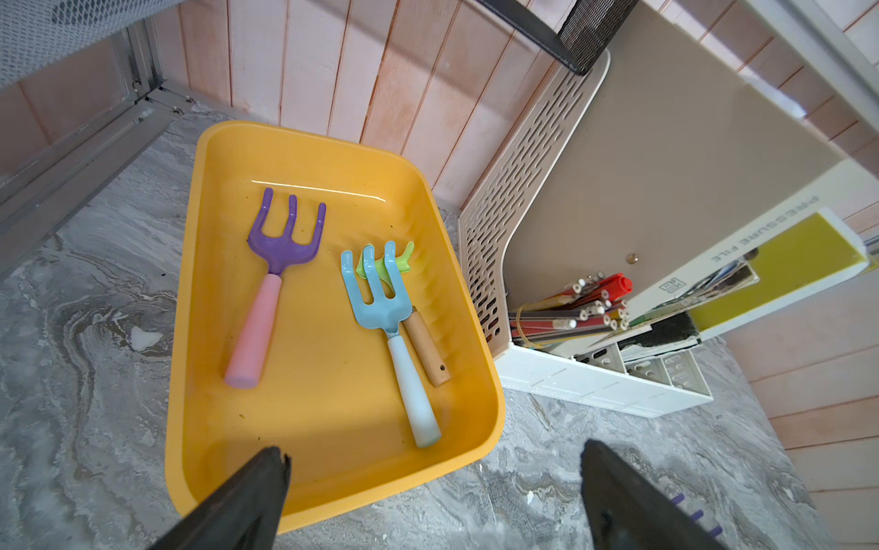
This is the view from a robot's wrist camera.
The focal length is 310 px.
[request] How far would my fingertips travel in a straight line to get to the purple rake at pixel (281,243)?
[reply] 302 mm
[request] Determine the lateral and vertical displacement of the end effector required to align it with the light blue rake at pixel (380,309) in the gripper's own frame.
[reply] left 56 mm / down 91 mm
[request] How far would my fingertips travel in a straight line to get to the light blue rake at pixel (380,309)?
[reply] 250 mm
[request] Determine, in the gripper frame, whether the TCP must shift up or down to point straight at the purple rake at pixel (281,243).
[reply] down
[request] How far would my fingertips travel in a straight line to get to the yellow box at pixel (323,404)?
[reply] 216 mm
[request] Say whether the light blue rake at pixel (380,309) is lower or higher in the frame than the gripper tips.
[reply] higher
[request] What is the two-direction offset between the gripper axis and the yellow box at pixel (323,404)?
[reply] left 98 mm / down 132 mm
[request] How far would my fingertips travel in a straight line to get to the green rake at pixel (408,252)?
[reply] 302 mm
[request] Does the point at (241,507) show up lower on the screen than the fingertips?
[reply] yes
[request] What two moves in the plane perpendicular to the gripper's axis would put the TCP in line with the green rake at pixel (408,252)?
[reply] left 30 mm / down 55 mm
